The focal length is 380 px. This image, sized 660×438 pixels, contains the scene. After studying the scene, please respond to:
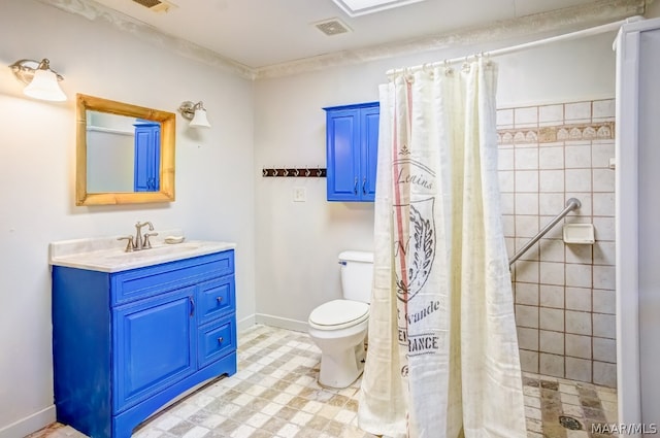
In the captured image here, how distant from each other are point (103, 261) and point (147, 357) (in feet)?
1.78

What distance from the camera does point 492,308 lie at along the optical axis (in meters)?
1.56

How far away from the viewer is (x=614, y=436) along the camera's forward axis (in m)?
1.81

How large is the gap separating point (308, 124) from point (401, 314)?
1.94 metres

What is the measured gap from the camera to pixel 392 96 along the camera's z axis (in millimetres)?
1801

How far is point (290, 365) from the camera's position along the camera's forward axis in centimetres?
264

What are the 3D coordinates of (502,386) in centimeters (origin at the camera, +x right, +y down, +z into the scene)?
(70, 68, 154)

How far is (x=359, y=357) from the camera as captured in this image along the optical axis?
255cm

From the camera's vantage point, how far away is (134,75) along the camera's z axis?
2.40 metres

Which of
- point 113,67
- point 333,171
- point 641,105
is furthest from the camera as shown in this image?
point 333,171

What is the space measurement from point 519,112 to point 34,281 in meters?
2.94

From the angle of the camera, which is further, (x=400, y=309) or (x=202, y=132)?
(x=202, y=132)

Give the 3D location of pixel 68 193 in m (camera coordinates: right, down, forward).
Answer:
(-1.43, -0.14, 2.07)

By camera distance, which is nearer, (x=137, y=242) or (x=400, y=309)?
(x=400, y=309)

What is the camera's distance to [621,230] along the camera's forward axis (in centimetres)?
125

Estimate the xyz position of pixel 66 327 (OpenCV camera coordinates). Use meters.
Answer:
(-1.36, 0.56, 1.96)

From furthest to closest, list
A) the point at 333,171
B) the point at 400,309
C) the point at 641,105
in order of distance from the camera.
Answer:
the point at 333,171 > the point at 400,309 > the point at 641,105

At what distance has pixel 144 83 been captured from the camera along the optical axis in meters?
2.47

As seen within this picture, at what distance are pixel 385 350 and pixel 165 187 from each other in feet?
5.91

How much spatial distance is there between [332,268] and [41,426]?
2.00 metres

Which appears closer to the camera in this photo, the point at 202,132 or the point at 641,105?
the point at 641,105

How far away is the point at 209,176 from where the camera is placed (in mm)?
2967

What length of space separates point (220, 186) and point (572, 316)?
2.64 metres
